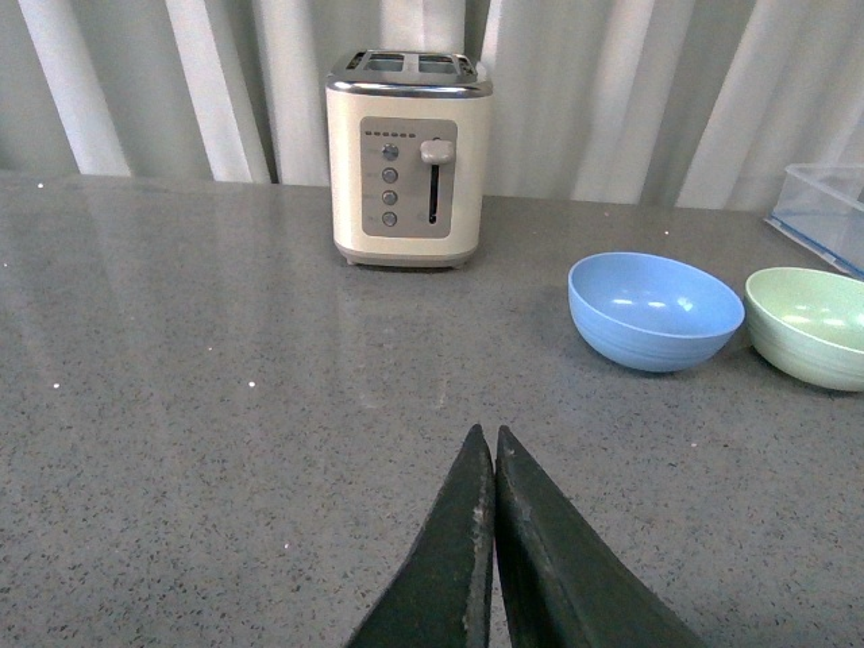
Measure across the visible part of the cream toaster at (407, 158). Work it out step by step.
True size ≈ 14.2 cm
Opposite edges: (330, 155), (485, 163)
Apparent size = √((485 - 330)² + (163 - 155)²) = 155 px
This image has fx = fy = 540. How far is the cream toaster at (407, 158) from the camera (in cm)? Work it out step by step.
Depth = focal length × true size / apparent size = 540 × 14.2 / 155 = 49.5 cm
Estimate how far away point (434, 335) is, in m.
0.46
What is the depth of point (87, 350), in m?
0.42
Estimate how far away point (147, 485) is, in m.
0.31
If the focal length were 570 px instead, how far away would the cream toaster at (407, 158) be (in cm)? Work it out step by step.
Depth = focal length × true size / apparent size = 570 × 14.2 / 155 = 52.2 cm
